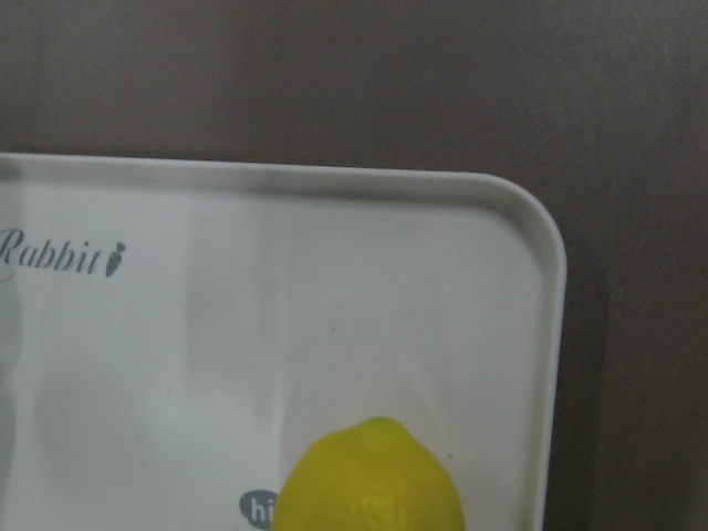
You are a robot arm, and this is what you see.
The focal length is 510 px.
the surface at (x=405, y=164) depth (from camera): 20.8cm.
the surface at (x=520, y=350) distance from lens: 19.0cm.
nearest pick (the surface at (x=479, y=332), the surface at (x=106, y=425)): The surface at (x=479, y=332).
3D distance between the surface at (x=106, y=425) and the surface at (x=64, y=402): 2.6cm.
